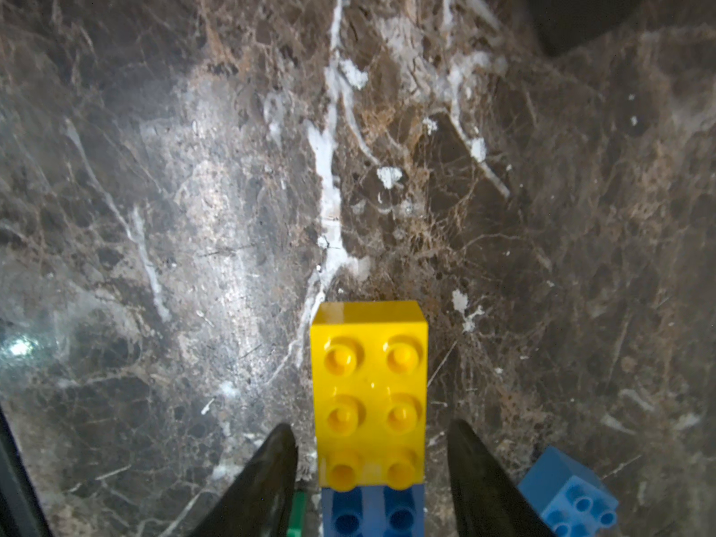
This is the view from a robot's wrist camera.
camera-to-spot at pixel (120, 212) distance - 13.0 cm
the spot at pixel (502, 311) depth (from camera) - 14.2 cm
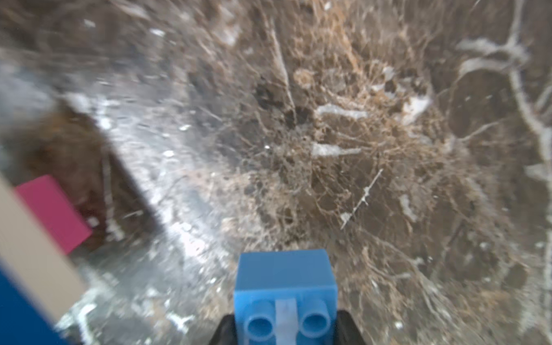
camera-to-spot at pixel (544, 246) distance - 14.7 cm
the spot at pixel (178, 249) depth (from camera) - 13.8 cm
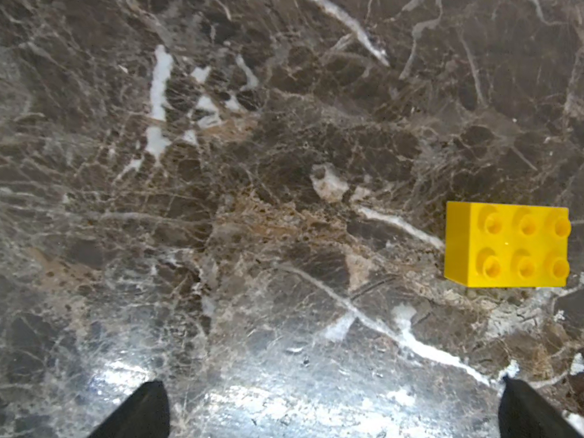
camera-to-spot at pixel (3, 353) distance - 14.7 cm
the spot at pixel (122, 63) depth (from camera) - 14.5 cm
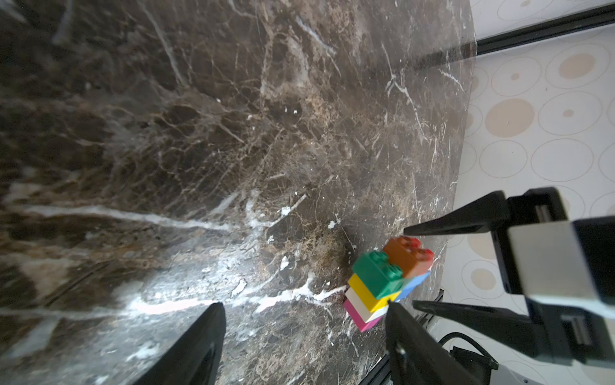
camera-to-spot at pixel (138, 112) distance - 9.6 cm
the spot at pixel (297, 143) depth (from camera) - 16.6 cm
